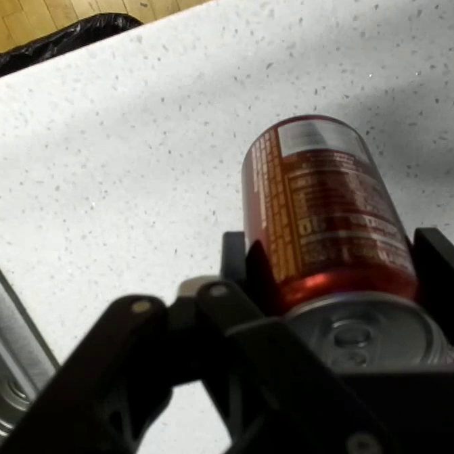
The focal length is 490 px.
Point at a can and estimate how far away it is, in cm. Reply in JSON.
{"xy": [325, 228], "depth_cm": 14.3}
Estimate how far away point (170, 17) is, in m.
0.262
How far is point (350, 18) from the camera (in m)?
0.249
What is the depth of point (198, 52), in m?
0.267
